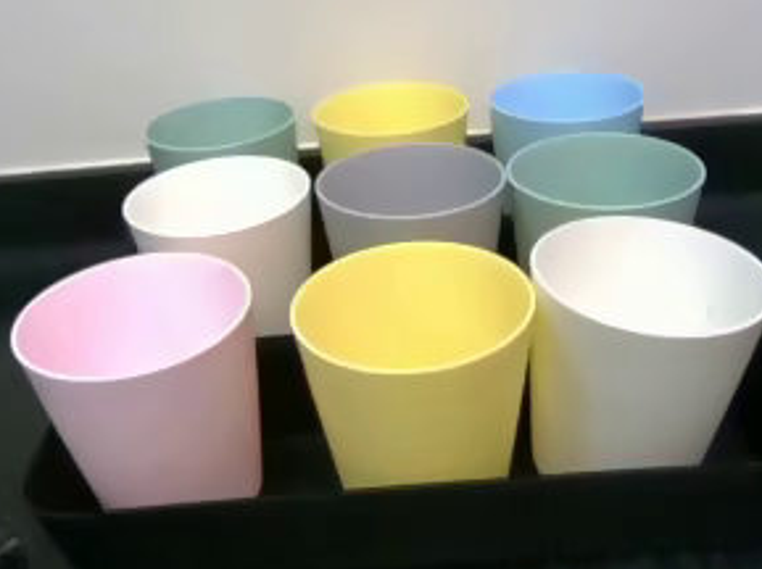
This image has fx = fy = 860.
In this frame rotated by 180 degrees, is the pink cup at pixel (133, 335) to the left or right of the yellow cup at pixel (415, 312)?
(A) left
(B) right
B
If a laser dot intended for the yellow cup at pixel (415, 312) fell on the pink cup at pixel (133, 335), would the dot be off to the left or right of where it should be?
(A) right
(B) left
B
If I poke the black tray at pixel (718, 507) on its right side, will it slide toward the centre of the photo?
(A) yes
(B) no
A
